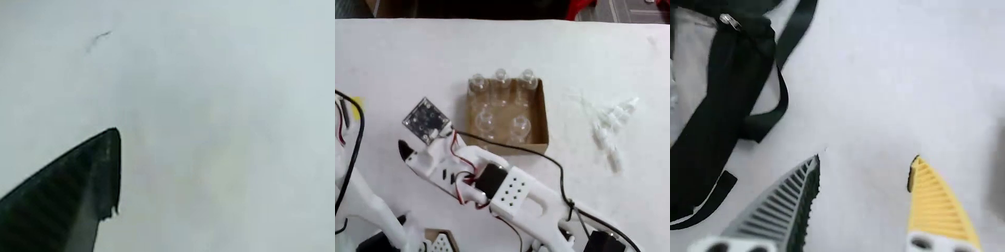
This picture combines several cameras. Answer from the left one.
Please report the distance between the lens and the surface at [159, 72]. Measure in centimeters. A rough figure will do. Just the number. 34
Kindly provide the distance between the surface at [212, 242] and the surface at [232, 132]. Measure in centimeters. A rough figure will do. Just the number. 7
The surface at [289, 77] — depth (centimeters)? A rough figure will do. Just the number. 33
